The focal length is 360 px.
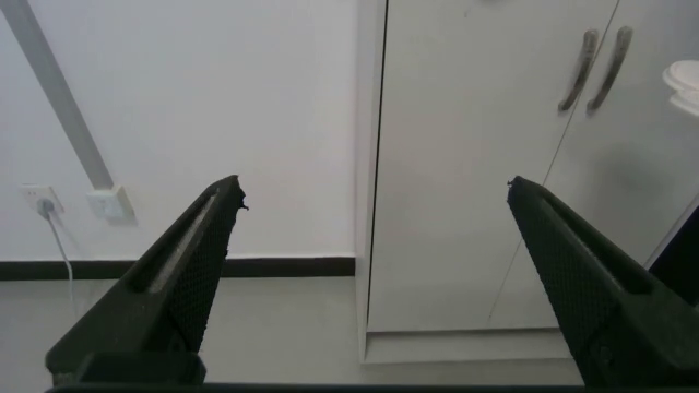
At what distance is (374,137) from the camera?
47.7cm

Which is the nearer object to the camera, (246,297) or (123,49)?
(123,49)

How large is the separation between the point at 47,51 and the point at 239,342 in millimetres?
749

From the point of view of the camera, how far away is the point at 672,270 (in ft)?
2.108

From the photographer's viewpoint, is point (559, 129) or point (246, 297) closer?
point (559, 129)

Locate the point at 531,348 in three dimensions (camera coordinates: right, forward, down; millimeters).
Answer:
(477, 896, 383)

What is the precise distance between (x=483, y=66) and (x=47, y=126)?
2.859 feet

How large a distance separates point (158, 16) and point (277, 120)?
0.286 metres

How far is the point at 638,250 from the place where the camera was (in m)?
0.644

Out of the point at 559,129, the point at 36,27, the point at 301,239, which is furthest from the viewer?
the point at 301,239

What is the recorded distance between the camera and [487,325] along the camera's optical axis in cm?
80.2

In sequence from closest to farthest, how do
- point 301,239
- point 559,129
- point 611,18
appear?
1. point 611,18
2. point 559,129
3. point 301,239

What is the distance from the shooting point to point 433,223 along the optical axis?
1.937 feet

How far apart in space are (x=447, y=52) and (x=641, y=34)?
0.243m

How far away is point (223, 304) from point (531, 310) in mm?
773

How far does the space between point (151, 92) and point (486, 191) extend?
2.227 ft

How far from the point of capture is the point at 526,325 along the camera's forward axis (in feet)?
2.634

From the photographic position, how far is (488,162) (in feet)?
1.713

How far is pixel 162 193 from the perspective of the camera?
2.852 feet

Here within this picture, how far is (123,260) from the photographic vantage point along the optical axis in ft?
3.231

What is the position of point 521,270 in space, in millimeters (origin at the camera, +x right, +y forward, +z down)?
(340, 678, 137)

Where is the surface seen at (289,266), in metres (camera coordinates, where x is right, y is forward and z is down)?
(-0.159, 1.016, 0.193)

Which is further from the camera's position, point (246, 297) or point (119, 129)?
point (246, 297)
